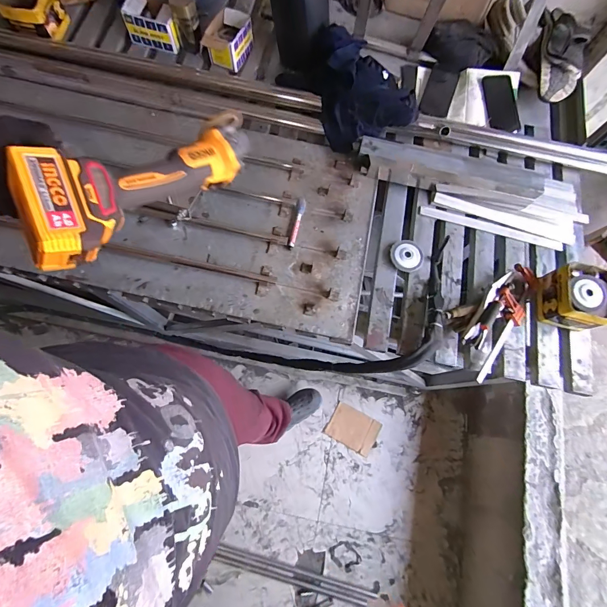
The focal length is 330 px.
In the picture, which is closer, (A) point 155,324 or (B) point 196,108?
(B) point 196,108

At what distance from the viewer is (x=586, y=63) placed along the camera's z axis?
1.14m

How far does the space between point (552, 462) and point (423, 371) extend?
500 millimetres

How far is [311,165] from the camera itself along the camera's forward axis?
2.654 feet

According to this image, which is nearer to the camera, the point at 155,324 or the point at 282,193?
the point at 282,193

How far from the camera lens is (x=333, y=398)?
1516mm

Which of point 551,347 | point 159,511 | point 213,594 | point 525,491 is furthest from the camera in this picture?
point 213,594

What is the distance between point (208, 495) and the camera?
0.38 meters

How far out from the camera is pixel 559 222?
0.81m

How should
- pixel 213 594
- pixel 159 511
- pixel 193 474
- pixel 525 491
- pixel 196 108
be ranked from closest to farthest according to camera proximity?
pixel 159 511, pixel 193 474, pixel 196 108, pixel 525 491, pixel 213 594

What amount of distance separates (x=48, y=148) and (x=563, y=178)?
1.11 metres

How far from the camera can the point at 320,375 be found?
1552 mm

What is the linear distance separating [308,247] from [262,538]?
3.956ft

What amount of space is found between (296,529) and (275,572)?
6.35 inches

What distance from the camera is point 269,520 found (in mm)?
1334

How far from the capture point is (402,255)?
2.510 ft

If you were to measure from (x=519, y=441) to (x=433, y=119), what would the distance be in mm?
1130

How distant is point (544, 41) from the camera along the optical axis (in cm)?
88.0

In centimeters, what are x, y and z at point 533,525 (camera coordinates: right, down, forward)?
(74.2, 71.5, 107.1)

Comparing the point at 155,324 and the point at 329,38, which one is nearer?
the point at 329,38

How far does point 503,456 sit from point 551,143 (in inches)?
42.08

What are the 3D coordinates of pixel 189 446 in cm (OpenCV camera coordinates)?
(-13.0, 16.3, 37.9)

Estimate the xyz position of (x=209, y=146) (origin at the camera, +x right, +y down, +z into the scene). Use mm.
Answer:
(-140, -233, 495)
